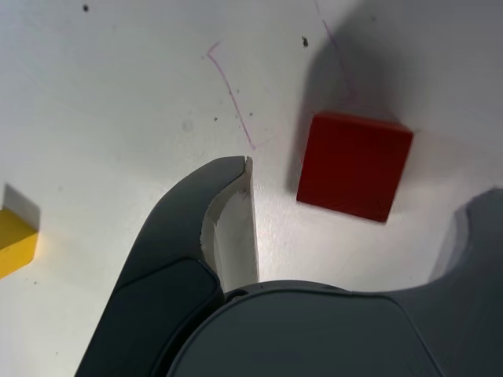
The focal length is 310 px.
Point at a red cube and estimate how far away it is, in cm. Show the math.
Location: (355, 157)
Edges: (306, 151), (401, 175)
Size in pixels = √((401 − 306)² + (175 − 151)²) = 98 px
Physical size ≈ 4.1 cm
Distance from the camera = focal length × physical size ÷ size in pixels = 310 × 4.1 ÷ 98 = 13.0 cm
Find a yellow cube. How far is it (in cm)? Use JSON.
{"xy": [18, 236], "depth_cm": 26.1}
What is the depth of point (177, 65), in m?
0.18
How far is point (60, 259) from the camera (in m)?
0.27
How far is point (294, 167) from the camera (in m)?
0.17
